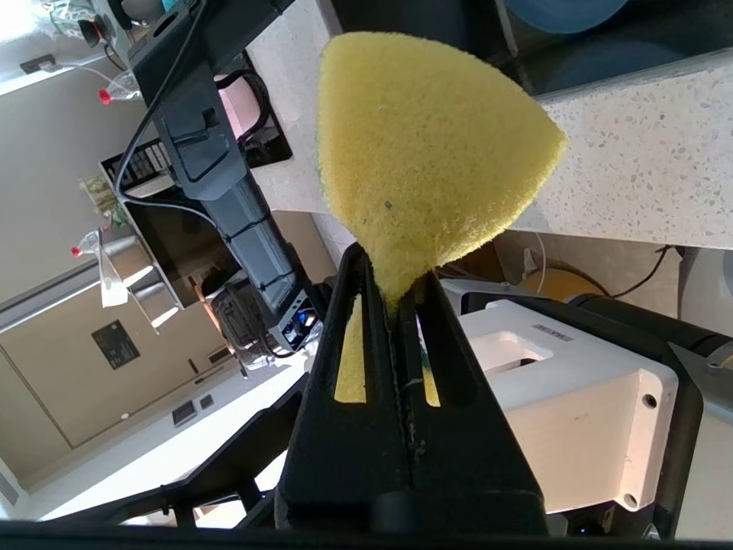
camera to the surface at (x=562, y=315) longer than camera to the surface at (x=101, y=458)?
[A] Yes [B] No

[B]

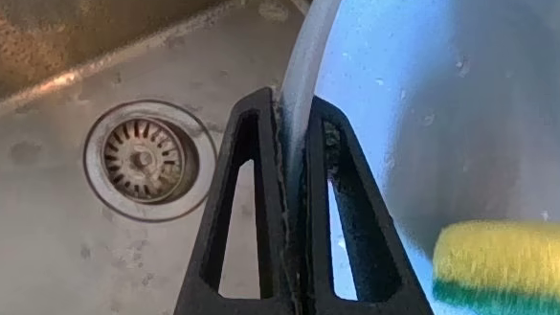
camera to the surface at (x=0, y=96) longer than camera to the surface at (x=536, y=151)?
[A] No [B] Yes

[B]

